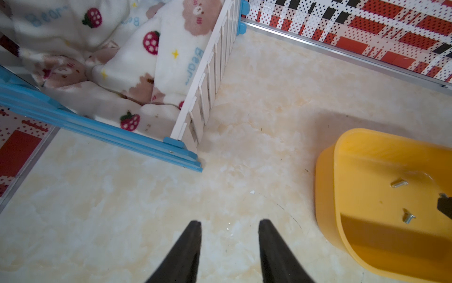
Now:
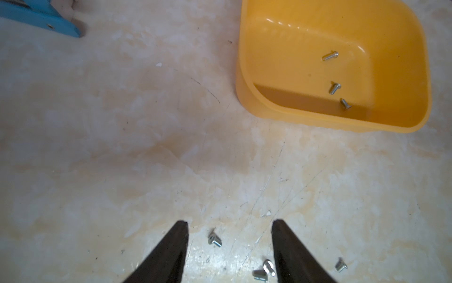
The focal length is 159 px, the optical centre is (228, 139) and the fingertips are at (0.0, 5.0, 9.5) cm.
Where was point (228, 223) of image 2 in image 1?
out of view
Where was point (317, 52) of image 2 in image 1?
[386, 179]
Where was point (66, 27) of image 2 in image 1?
[195, 166]
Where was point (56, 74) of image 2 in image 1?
[183, 200]
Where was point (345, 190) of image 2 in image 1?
out of view
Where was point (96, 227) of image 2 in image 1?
out of view
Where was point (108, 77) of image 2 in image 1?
[216, 203]
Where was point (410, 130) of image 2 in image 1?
out of view
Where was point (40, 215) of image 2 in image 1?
out of view
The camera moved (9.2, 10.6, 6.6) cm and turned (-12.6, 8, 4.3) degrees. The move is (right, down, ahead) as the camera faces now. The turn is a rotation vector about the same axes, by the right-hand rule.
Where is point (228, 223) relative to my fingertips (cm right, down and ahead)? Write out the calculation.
Same point in image 1: out of view, so can't triangulate
Depth ≈ 19.1 cm
Right of the camera ≈ 0.0 cm
Down from the camera ≈ 9.5 cm
From the fingertips = (right, down, depth) - fingertips = (0.0, 9.5, 19.1) - (0.0, 5.0, 9.5) = (0.0, 4.5, 9.6) cm
Between the fingers? no
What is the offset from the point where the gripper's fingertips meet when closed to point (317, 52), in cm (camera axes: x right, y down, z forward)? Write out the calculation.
Same point in image 1: (386, 179)
Lens distortion: small, but non-square pixels can throw off triangulation
Depth ≈ 24.3 cm
Right of the camera ≈ 13.7 cm
Down from the camera ≈ -12.4 cm
From the fingertips = (right, down, depth) - fingertips = (13.7, -12.4, 24.3) - (0.0, 5.0, 9.5) = (13.7, -17.4, 14.8) cm
Between the fingers? no
